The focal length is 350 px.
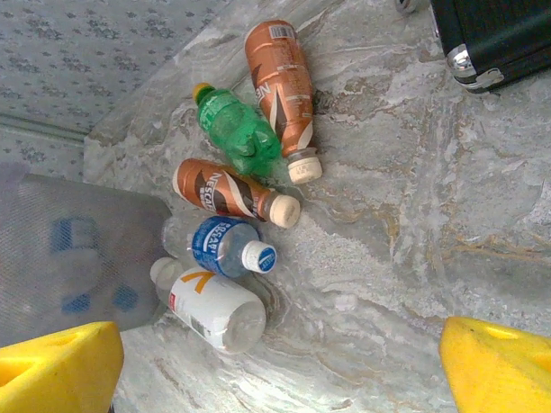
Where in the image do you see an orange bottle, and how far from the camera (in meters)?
(281, 86), 0.340 meters

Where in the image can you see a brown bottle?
[227, 190]

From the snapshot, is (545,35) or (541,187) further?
(541,187)

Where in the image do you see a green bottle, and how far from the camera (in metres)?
(236, 127), 0.375 metres

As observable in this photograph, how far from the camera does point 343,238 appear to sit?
1.099 ft

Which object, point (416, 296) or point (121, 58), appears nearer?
point (416, 296)

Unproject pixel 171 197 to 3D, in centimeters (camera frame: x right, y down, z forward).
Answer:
(-16.2, -1.4, 54.9)

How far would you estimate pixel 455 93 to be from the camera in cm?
27.8

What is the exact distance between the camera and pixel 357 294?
1.047 ft

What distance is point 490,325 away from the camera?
0.085 m

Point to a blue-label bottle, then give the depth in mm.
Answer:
(224, 246), 362 mm

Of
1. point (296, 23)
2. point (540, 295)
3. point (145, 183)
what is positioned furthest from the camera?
point (145, 183)

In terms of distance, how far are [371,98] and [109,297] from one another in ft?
1.270

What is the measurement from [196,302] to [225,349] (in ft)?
0.188

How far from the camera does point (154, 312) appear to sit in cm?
50.2

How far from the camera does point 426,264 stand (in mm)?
281

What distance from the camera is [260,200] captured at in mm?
366

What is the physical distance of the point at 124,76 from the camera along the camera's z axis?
0.676m

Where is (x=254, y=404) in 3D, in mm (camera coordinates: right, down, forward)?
(-24, 221, 392)

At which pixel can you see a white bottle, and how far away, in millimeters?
[209, 307], 357 millimeters

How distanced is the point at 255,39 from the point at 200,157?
0.672 ft

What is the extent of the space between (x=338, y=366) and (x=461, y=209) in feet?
0.588
